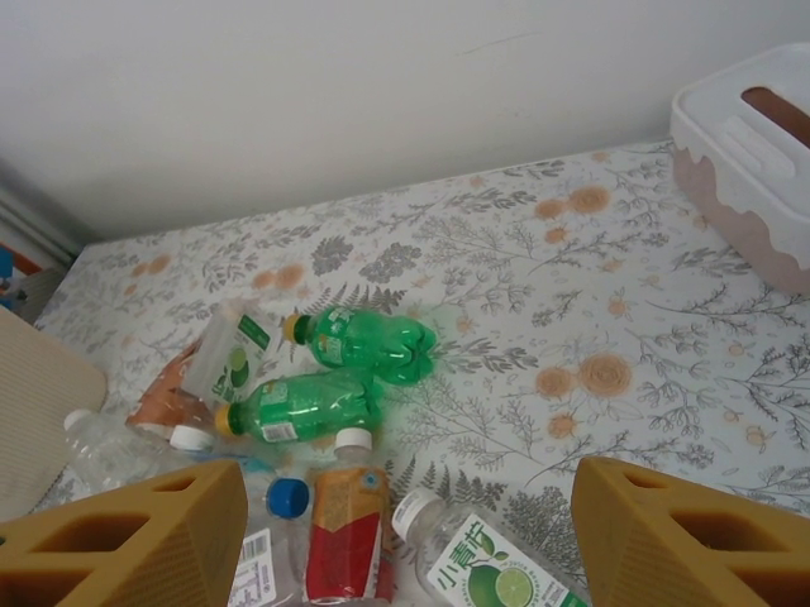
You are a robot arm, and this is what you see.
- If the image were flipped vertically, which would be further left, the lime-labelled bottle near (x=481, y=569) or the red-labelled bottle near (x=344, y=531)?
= the red-labelled bottle
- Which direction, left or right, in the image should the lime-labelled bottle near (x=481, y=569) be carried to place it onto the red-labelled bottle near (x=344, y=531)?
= left
